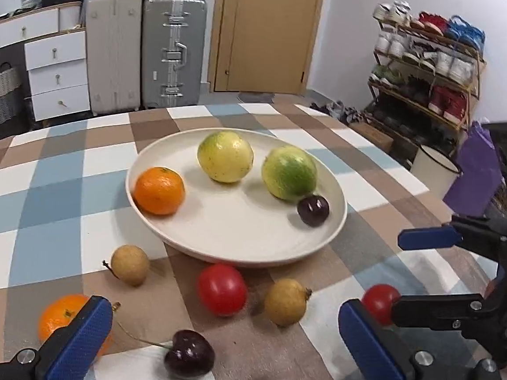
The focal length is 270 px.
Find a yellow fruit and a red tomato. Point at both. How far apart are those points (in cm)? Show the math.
Yellow fruit: pixel (226, 156), depth ~ 27.9 cm
Red tomato: pixel (222, 288), depth ~ 17.3 cm
Difference in the image plane ~ 11.1 cm
Depth difference = 27.9 - 17.3 = 10.6 cm
Straight-line distance = sqrt(difference in the image plane**2 + depth difference**2) = sqrt(11.1**2 + 10.6**2) = 15.3 cm
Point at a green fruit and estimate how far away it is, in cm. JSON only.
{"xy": [289, 178], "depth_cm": 26.3}
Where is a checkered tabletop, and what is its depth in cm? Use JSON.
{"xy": [12, 225], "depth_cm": 22.2}
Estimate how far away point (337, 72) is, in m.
2.183
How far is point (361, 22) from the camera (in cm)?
169.4
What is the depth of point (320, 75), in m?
2.419
